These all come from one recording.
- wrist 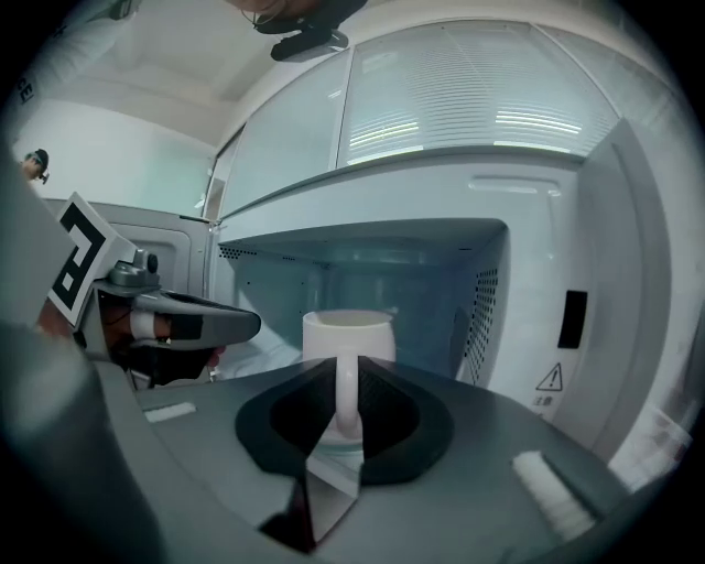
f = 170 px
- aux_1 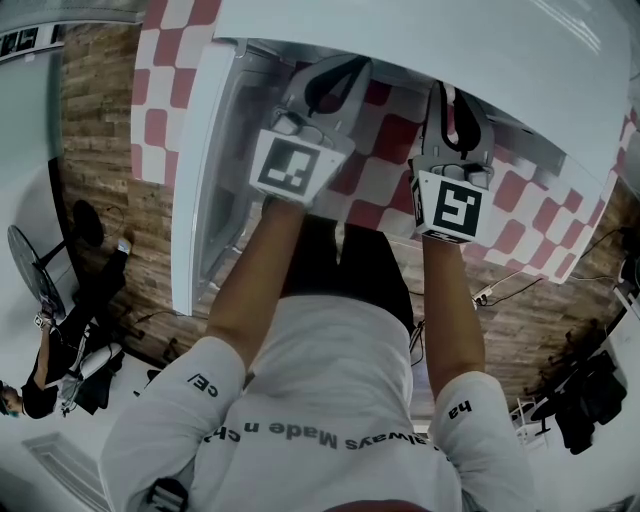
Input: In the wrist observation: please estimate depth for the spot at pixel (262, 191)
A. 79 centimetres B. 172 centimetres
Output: A. 79 centimetres
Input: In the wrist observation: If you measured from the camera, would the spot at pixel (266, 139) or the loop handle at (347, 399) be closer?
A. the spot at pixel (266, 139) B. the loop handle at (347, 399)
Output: B. the loop handle at (347, 399)
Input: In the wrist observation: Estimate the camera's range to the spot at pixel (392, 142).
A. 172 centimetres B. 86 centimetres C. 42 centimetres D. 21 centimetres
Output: C. 42 centimetres
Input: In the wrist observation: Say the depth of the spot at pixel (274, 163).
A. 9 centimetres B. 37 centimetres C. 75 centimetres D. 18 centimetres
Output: C. 75 centimetres
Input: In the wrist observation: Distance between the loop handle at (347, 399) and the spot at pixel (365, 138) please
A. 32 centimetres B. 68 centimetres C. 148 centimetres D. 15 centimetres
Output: B. 68 centimetres
